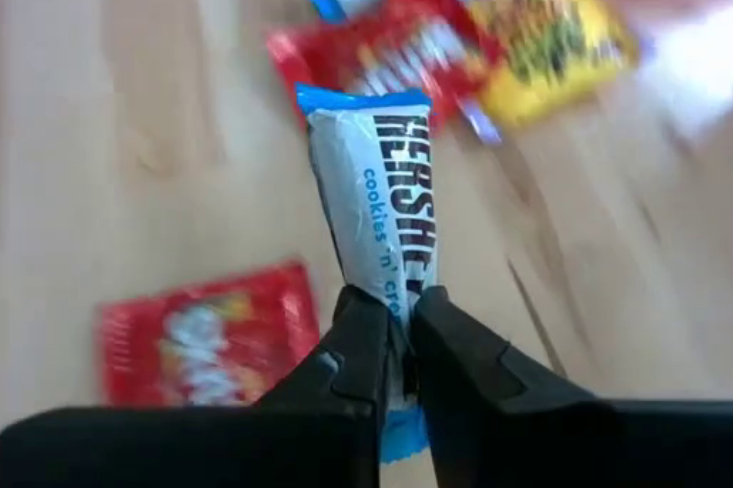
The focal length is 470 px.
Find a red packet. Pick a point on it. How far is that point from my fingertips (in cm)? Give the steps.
Where the fingertips would meet: pixel (406, 312), depth ≈ 10.9 cm
Red packet: pixel (208, 341), depth ≈ 14.7 cm
Forward = object depth − fingertip depth = 14.7 − 10.9 = 3.8 cm
Right of the fingertips ≈ -5.9 cm
Down from the fingertips ≈ 1.6 cm
Straight-line distance = √(forward² + right² + down²) = √(3.8² + (-5.9)² + 1.6²) = 7.2 cm
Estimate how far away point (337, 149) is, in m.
0.102
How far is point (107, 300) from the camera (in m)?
0.160
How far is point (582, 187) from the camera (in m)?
0.176
